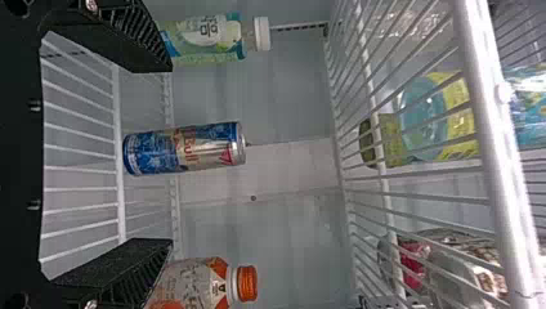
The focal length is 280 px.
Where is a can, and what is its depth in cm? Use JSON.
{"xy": [197, 147], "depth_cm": 30.6}
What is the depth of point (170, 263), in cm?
32.2
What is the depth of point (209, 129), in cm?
31.1
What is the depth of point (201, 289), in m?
0.295
